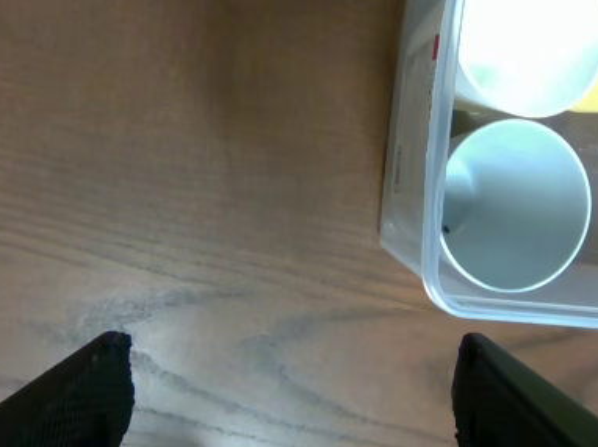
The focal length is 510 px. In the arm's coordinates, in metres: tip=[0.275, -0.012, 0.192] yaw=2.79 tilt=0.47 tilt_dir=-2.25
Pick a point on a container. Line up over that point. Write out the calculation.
Container: at (407, 164)
Where the gripper would land: (227, 233)
Error right in the picture: about 0.085 m
Error up in the picture: about 0.040 m
Picture right, in the arm's axes = (cos(yaw), sin(yaw)) = (cos(2.79), sin(2.79)) = (-0.939, 0.344)
Picture up, in the arm's axes = (-sin(yaw), cos(yaw)) = (-0.344, -0.939)
Move = error right * picture right + error up * picture up = 0.085 * (-0.939, 0.344) + 0.040 * (-0.344, -0.939) = (-0.094, -0.008) m
Target = tip + move = (0.275, -0.012) + (-0.094, -0.008) = (0.181, -0.020) m
Distance to move = sqrt((-0.094)^2 + (-0.008)^2) = 0.094 m
Lined up to begin with (within 0.02 m)? 0.094 >= 0.02, so no
